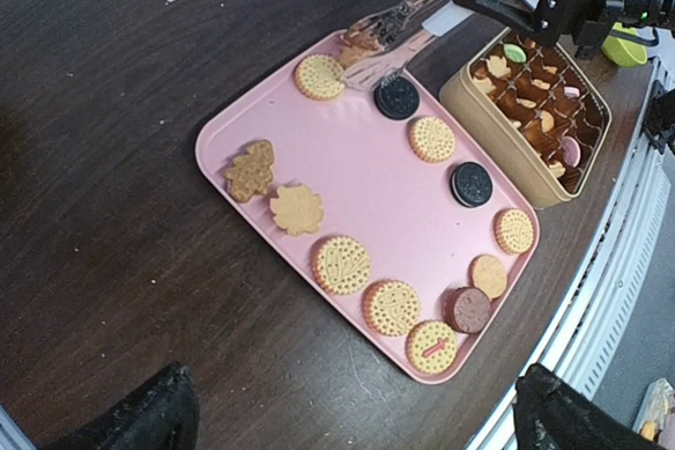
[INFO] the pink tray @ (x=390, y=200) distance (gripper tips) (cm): 26
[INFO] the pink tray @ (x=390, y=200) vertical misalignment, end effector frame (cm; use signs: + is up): -7
